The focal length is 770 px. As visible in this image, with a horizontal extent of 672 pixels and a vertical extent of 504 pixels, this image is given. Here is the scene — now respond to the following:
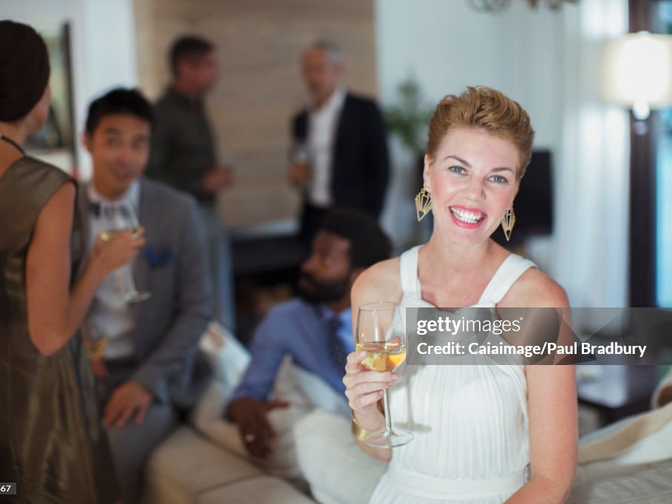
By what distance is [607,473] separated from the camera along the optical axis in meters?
1.60

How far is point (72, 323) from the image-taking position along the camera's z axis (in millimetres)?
1467

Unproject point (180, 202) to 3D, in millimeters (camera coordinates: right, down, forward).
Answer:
(-462, -148, 2291)

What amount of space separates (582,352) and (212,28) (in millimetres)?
3430

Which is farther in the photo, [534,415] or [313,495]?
[313,495]

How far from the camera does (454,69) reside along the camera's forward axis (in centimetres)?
523

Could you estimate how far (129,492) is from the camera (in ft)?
6.86

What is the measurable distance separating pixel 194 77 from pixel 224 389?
70.7 inches

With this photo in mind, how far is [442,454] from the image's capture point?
1.35 meters

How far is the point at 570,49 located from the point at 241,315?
2547 millimetres

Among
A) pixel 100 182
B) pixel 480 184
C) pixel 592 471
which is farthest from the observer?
pixel 100 182

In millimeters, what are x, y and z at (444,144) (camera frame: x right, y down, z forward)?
(178, -176, 1266)

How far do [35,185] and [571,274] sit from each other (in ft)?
13.0

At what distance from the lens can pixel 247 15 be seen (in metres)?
4.33

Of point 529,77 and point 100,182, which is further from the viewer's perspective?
point 529,77

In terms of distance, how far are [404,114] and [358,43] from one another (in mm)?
518

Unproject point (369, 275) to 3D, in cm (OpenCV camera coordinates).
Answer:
(6, 4, 139)

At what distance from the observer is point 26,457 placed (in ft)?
4.91

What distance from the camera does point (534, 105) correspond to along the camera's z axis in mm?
5042

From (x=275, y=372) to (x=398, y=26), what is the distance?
10.9 feet

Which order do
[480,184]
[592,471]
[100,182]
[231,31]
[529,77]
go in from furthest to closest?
1. [529,77]
2. [231,31]
3. [100,182]
4. [592,471]
5. [480,184]

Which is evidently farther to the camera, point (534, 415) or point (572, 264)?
point (572, 264)

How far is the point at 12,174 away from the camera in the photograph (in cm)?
139
